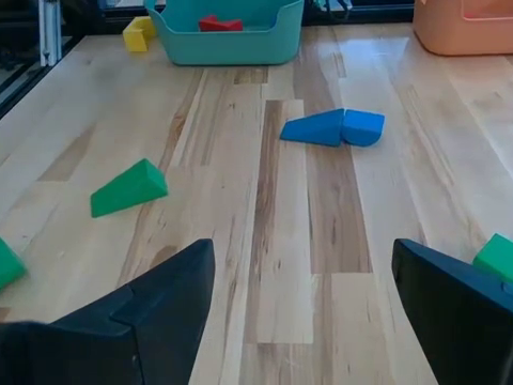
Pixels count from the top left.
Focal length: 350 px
> Of the two upright gridlines in a rule-of-thirds overlay, which one, right or left, is closer to the yellow block at column 138, row 32?
Left
> Which of the blue block at column 361, row 123 or the yellow block at column 138, row 32 leaves more empty space between itself and the bottom of the image?
The yellow block
> A vertical partition drawn in the image halfway between the yellow block at column 138, row 32 and the blue block at column 361, row 123 splits the picture in two. Which part holds the yellow block at column 138, row 32: left or right?
Left
